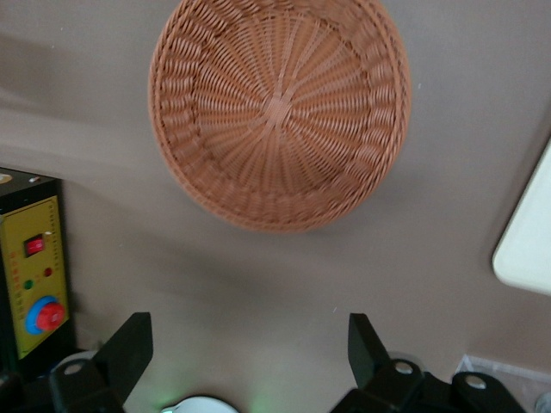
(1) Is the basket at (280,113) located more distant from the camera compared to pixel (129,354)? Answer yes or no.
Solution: yes
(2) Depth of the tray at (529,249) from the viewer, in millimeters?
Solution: 420 mm
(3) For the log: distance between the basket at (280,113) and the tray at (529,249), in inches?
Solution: 14.1 in
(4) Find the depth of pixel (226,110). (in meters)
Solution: 0.419 m
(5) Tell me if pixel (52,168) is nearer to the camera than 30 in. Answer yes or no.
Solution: yes
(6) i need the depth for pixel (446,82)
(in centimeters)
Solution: 37.8 cm
